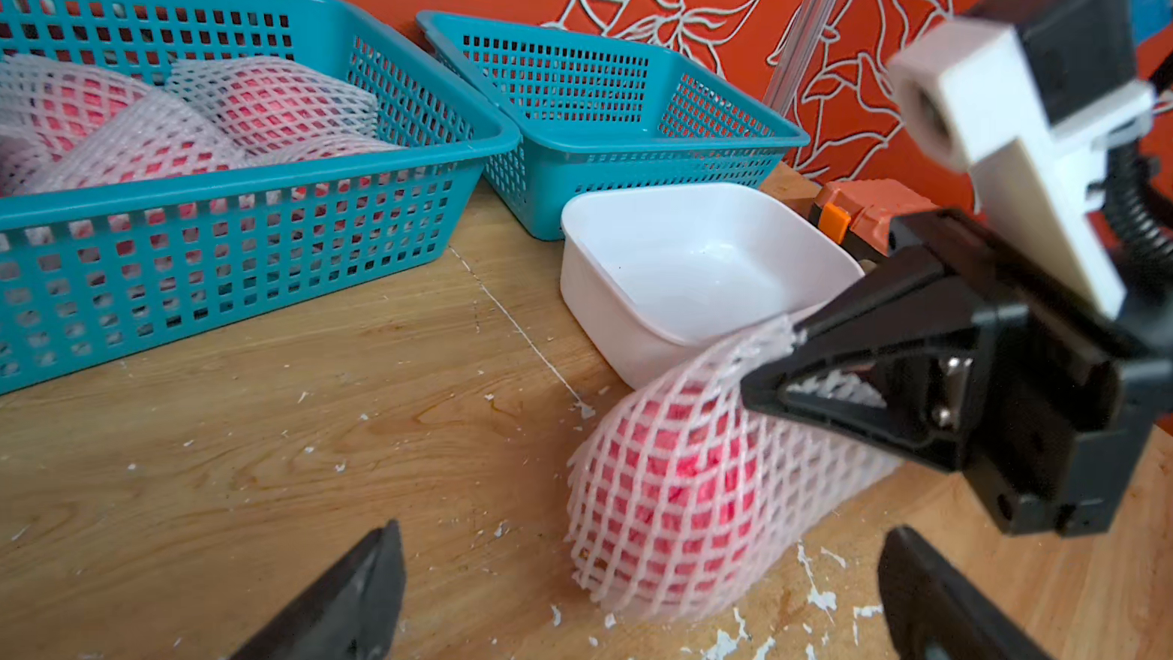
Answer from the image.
Exceeds 120 mm in width: the red apple? Reply YES or NO. Answer: NO
